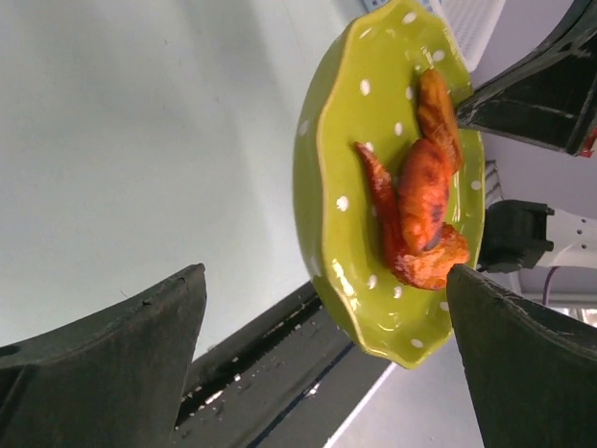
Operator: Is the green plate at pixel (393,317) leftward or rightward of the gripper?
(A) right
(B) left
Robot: (A) right
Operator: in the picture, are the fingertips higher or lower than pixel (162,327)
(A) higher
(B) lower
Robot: (A) higher
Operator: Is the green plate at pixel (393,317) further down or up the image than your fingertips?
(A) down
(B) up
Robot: (A) down
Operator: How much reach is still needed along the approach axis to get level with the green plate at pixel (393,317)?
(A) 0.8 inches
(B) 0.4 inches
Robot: (A) 0.8 inches
